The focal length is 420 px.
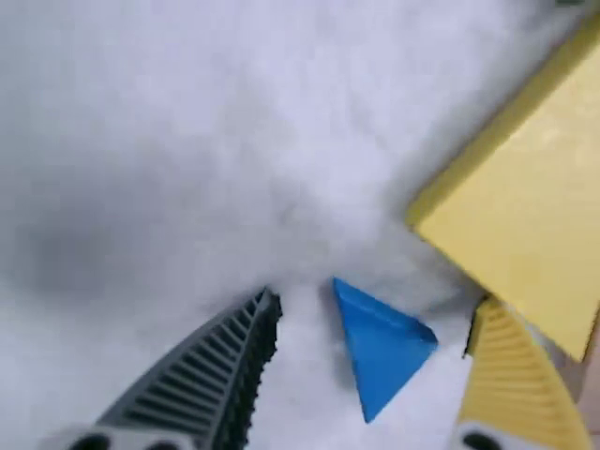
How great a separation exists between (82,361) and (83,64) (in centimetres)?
8.5

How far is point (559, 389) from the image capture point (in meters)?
0.083

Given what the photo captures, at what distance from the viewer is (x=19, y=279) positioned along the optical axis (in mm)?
114

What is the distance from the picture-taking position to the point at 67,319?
0.393 feet

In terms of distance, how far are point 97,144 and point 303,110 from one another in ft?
0.158

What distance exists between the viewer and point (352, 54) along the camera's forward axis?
9.0 centimetres

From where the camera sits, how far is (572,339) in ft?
0.360

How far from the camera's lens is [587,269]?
0.331ft

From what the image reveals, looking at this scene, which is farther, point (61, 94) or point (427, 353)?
point (427, 353)

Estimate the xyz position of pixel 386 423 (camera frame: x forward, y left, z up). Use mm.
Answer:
(139, -28, -64)

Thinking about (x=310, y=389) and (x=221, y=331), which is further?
(x=310, y=389)

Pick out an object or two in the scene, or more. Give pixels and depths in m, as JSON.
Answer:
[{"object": "small blue triangle", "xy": [380, 350], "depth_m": 0.113}]

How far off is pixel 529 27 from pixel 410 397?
0.107 metres

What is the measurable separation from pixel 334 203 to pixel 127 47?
0.057 m

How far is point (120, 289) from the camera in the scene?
0.115m

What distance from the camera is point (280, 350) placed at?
0.125m

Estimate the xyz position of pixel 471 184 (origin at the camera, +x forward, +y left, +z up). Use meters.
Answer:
(0.090, -0.036, 0.009)

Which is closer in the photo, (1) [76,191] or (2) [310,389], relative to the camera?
(1) [76,191]
